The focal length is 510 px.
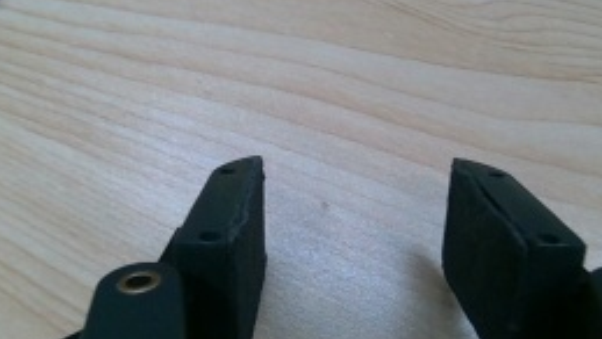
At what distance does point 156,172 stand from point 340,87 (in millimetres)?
54

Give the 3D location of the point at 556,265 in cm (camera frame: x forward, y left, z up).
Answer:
(6.6, -3.4, -1.3)

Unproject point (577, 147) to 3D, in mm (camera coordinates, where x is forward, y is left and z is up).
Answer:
(130, -73, 6)

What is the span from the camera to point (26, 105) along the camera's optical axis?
0.136 metres

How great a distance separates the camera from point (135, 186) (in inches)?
4.82

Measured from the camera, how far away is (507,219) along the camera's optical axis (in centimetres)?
7.3

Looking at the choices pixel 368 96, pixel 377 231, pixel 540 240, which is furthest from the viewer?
pixel 368 96

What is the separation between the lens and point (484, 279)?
3.08 inches

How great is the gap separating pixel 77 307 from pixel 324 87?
82 millimetres

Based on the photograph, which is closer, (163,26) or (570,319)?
(570,319)

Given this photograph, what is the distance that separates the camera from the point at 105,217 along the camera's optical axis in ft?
0.387

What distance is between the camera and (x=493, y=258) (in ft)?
0.245

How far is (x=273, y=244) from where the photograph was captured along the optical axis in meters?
0.114

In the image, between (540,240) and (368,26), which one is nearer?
(540,240)

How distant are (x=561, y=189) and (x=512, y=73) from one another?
0.129 ft

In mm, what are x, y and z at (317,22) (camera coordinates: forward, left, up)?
(155, -5, 45)

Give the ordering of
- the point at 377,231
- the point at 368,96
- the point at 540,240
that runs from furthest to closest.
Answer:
the point at 368,96
the point at 377,231
the point at 540,240

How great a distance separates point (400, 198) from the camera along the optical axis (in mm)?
121

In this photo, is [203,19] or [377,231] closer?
[377,231]

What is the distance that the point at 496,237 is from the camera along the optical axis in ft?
0.244

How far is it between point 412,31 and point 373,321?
90 mm

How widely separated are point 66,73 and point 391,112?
0.091 m

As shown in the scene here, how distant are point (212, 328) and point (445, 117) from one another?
9.0cm
